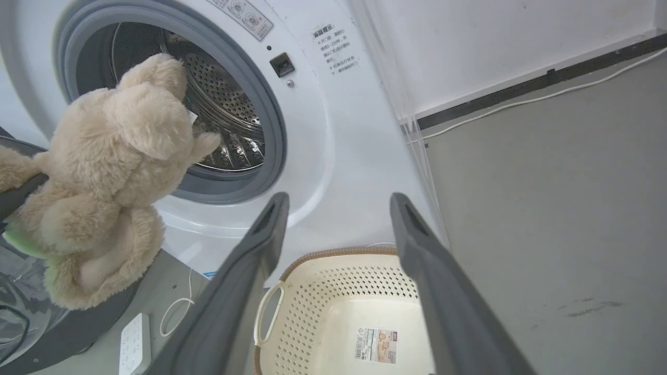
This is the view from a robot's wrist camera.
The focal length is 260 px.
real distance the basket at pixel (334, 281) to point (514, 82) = 72 cm
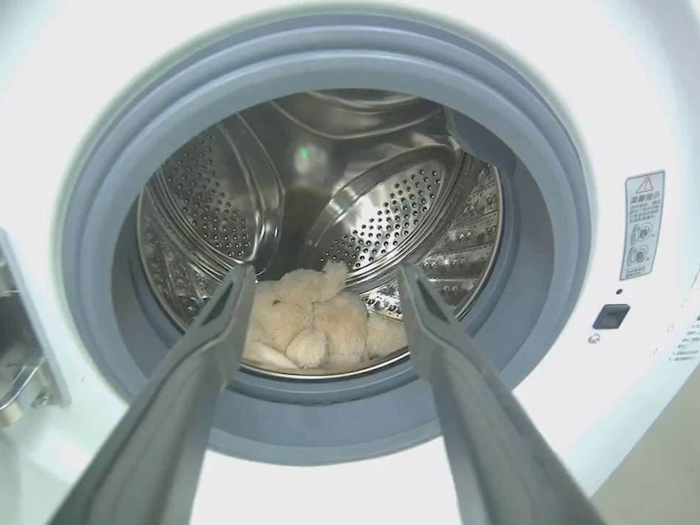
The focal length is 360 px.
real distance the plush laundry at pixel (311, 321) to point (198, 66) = 33 cm
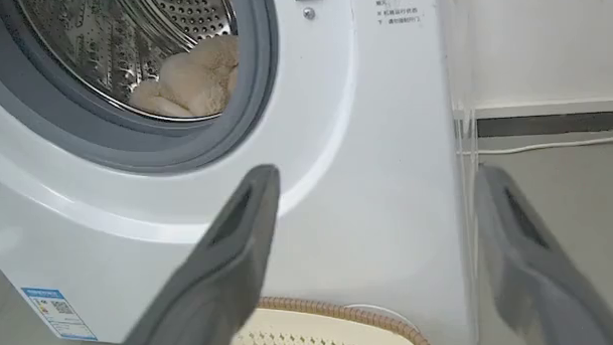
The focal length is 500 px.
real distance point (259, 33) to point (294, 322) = 32 cm
